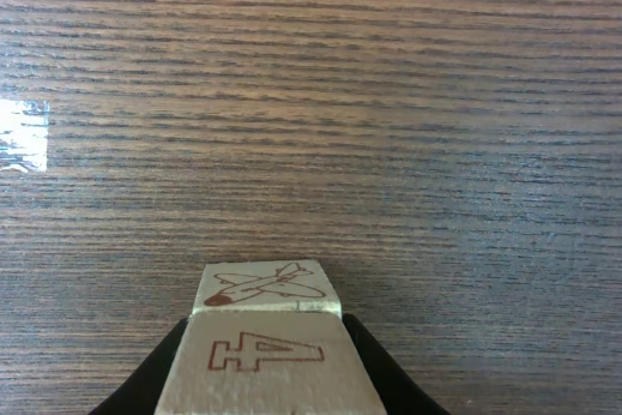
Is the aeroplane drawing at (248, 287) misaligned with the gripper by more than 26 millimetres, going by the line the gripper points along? No
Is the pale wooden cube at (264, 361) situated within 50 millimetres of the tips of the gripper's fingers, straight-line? Yes
